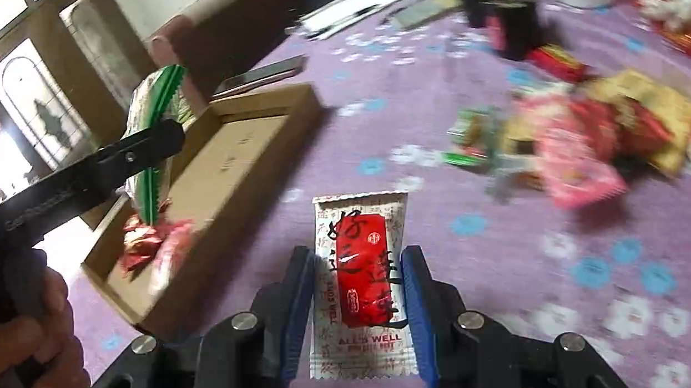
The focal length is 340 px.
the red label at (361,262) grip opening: 19 millimetres
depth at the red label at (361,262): 114 millimetres
